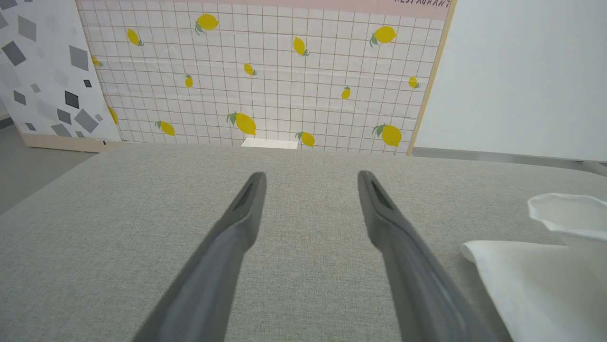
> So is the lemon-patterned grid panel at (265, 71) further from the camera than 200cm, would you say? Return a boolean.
false
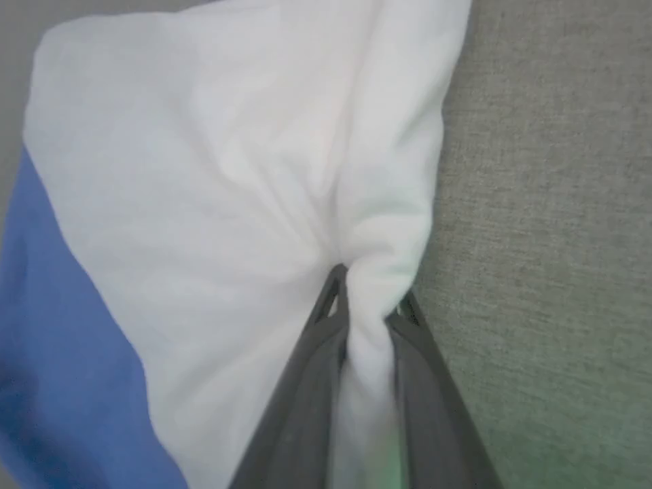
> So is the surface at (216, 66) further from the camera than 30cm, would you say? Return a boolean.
false
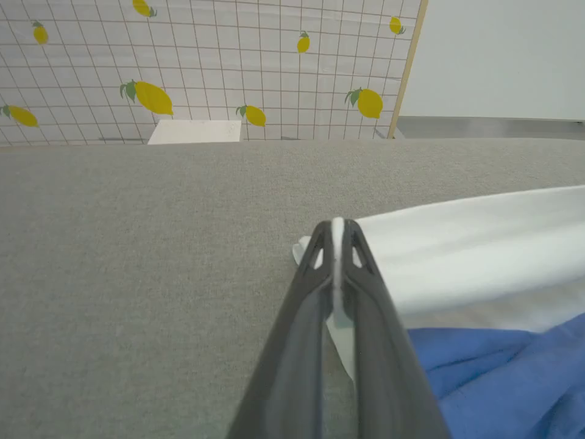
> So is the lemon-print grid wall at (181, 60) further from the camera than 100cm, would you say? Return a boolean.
false
